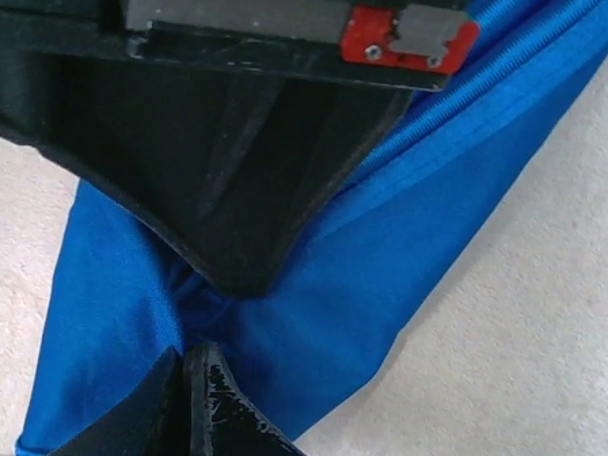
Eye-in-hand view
Quick check: how far is the surface at (91,334) from the surface at (316,449)?
=> 8 cm
Camera-to-surface at (483,25) range?
=> 15 cm
Need depth of the surface at (91,334) from the camera.
=> 15 cm
depth from camera for the surface at (388,409)
=> 17 cm
Is the surface at (494,306) out past 20 cm from the camera?
=> no
What's the distance to the surface at (73,164) from the camera position?
=> 10 cm
how far away is the surface at (316,449) from the camera in this shot
=> 17 cm
How far away from the viewer does the surface at (596,238) sit?
=> 16 cm
